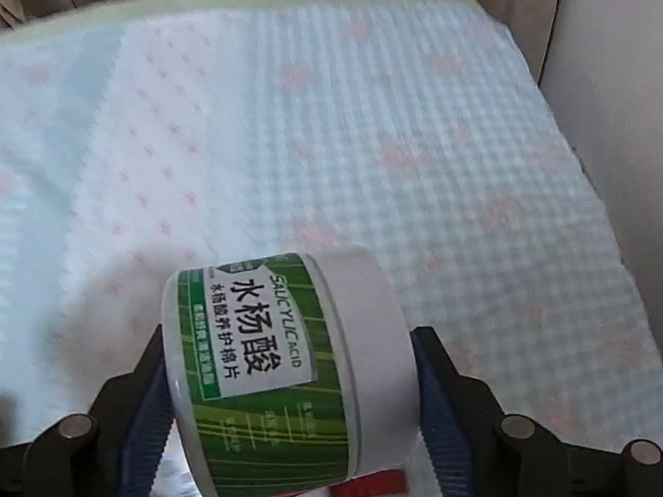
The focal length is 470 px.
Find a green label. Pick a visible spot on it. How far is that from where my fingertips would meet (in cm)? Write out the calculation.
Where the fingertips would meet: pixel (294, 345), depth ≈ 12.9 cm
Green label: pixel (264, 382), depth ≈ 9.4 cm
Forward = object depth - fingertip depth = 9.4 - 12.9 = -3.5 cm
Right of the fingertips ≈ -0.7 cm
Down from the fingertips ≈ -0.1 cm
Straight-line distance = √(forward² + right² + down²) = √((-3.5)² + (-0.7)² + (-0.1)²) = 3.6 cm
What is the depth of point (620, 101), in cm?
47.2
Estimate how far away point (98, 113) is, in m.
0.483
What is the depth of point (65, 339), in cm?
34.3
